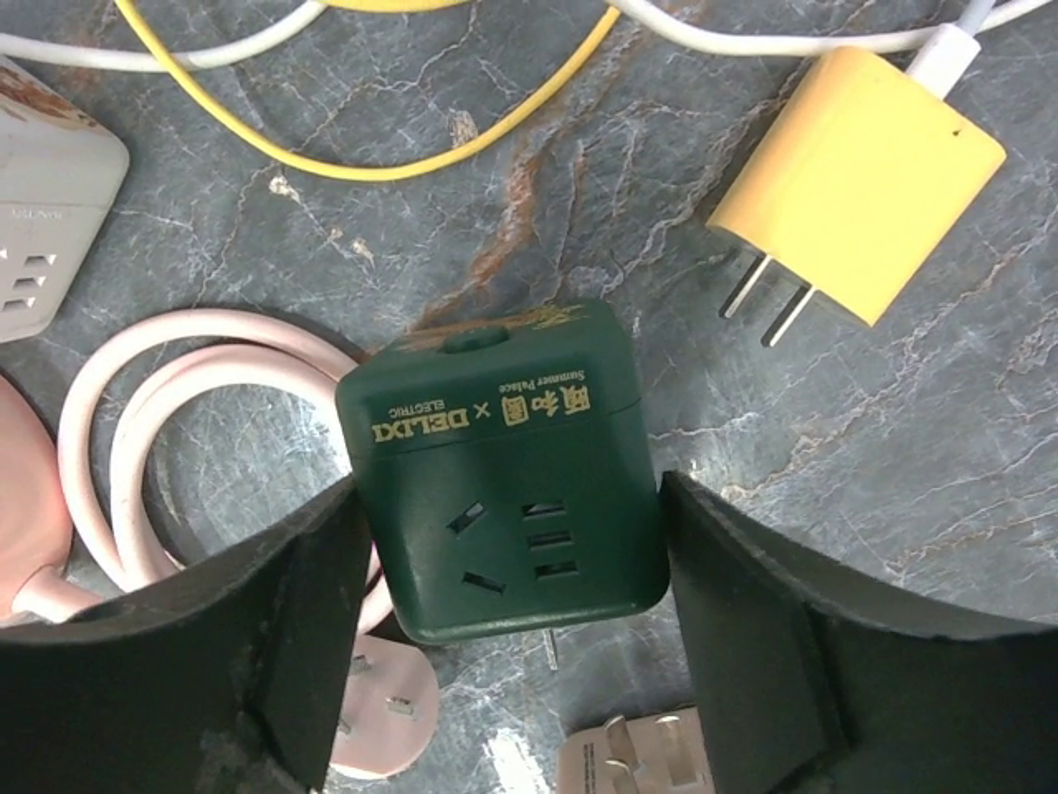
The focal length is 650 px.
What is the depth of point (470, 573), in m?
0.12
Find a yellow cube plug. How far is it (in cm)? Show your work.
Pixel: (868, 166)
Opposite edges: (756, 152), (917, 267)
Apparent span = √((917 − 756)² + (267 − 152)²) = 198 px
Physical span ≈ 4.2 cm
Depth = focal length × physical span ÷ apparent span = 650 × 4.2 ÷ 198 = 13.8 cm
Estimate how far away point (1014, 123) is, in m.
0.15
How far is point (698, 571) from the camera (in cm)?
12.0
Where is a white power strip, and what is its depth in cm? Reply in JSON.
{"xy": [63, 166], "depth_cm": 13.9}
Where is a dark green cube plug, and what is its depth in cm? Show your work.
Pixel: (498, 434)
Opposite edges: (473, 323), (533, 628)
Apparent span = √((533 − 473)² + (628 − 323)²) = 311 px
Physical span ≈ 6.1 cm
Depth = focal length × physical span ÷ apparent span = 650 × 6.1 ÷ 311 = 12.7 cm
